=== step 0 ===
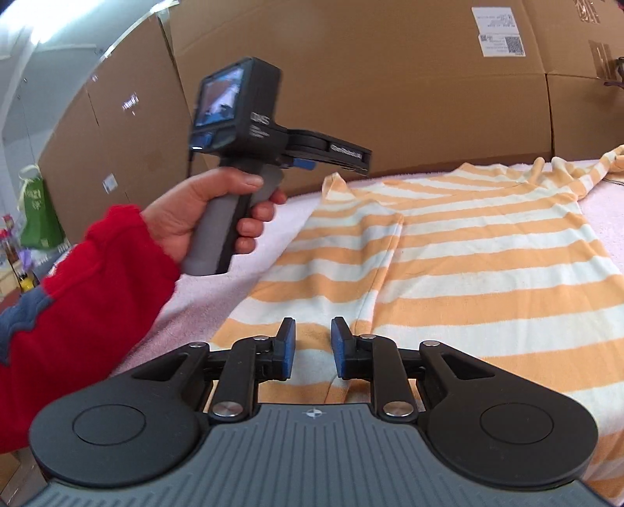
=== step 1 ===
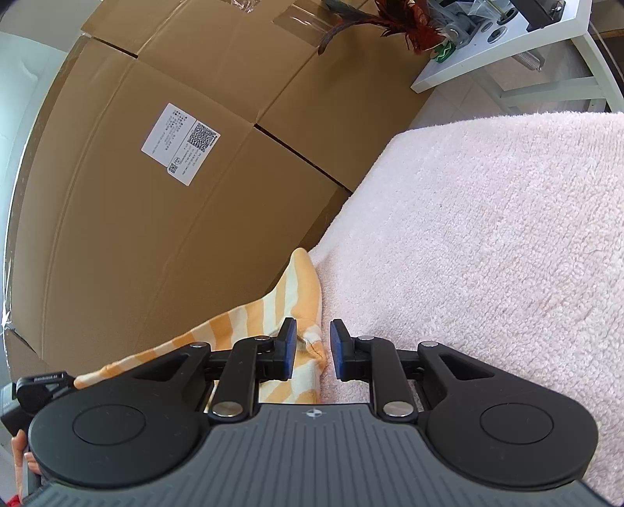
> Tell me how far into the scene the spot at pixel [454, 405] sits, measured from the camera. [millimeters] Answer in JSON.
{"estimate_mm": 54}
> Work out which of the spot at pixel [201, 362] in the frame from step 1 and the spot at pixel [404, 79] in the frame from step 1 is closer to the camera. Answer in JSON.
{"estimate": "spot at pixel [201, 362] in the frame from step 1"}
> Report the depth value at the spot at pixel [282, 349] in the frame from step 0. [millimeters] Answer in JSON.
{"estimate_mm": 100}
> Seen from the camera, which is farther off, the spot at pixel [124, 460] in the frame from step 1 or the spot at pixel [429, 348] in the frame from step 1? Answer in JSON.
{"estimate": "spot at pixel [429, 348] in the frame from step 1"}
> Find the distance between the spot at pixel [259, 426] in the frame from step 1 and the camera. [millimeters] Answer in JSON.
{"estimate_mm": 52}
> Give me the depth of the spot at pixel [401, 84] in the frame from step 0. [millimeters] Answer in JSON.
{"estimate_mm": 373}
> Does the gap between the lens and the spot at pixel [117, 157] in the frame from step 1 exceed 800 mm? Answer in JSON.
{"estimate": false}
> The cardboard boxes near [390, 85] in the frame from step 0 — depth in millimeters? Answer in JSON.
{"estimate_mm": 379}
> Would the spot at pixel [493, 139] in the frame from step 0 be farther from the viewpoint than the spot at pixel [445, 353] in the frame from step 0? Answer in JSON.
{"estimate": true}
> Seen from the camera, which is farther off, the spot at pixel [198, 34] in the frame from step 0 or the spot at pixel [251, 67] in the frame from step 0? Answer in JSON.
{"estimate": "spot at pixel [198, 34] in the frame from step 0"}
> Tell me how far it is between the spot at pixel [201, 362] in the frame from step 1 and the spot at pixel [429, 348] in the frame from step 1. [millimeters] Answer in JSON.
{"estimate_mm": 71}
